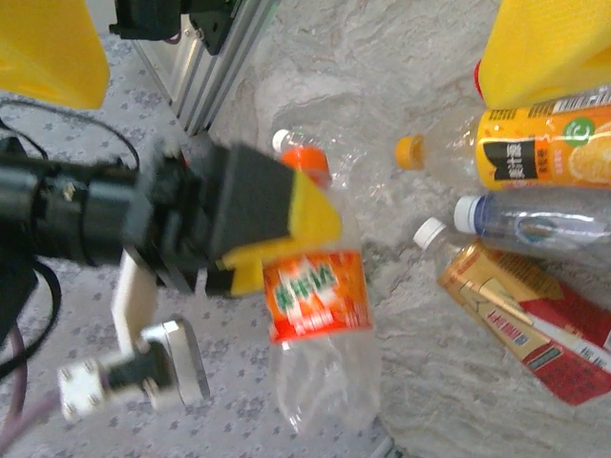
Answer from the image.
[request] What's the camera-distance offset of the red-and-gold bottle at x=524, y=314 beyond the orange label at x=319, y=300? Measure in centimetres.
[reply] about 10.2 cm
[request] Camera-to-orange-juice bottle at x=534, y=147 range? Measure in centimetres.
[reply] about 23.4 cm
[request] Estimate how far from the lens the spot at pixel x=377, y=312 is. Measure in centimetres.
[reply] about 52.5 cm
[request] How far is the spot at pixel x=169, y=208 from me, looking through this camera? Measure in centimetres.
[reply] about 17.0 cm
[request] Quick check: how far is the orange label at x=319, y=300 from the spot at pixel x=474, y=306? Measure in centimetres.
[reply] about 19.2 cm
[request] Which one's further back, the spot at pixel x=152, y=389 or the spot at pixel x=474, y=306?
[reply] the spot at pixel x=474, y=306
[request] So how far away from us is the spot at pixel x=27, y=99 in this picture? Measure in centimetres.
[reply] about 60.9 cm
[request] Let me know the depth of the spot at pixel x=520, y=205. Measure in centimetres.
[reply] about 27.6 cm
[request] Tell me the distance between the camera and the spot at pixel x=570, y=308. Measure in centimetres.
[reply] about 28.4 cm
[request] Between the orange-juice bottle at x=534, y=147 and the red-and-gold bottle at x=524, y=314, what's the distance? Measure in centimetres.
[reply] about 13.1 cm
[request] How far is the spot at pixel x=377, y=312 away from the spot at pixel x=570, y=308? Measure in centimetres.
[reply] about 26.6 cm
